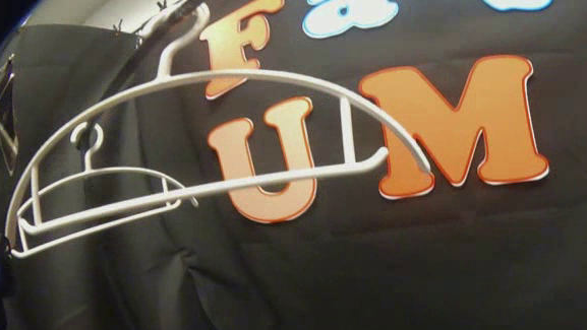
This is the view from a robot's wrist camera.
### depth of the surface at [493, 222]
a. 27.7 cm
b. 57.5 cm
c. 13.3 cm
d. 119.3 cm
b. 57.5 cm

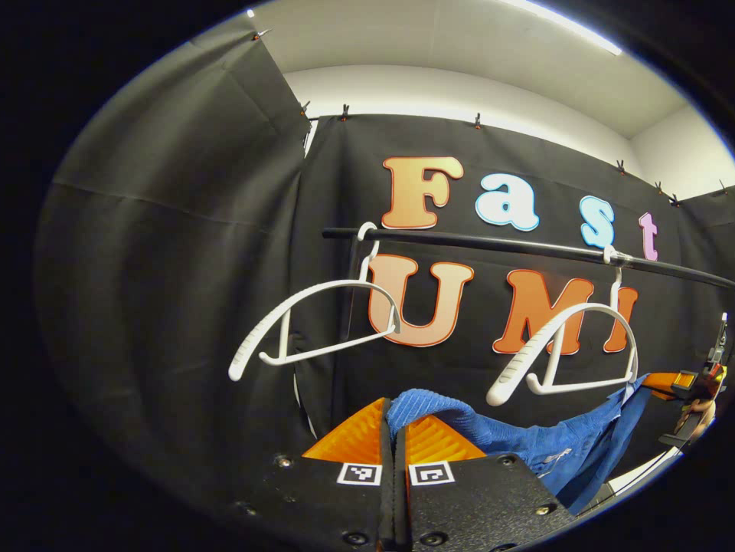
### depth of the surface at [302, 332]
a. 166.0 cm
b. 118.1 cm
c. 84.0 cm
c. 84.0 cm

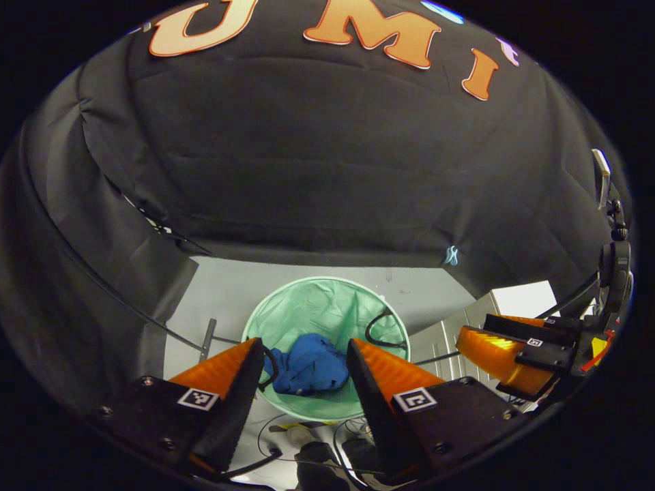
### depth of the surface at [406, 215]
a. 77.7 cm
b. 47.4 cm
a. 77.7 cm

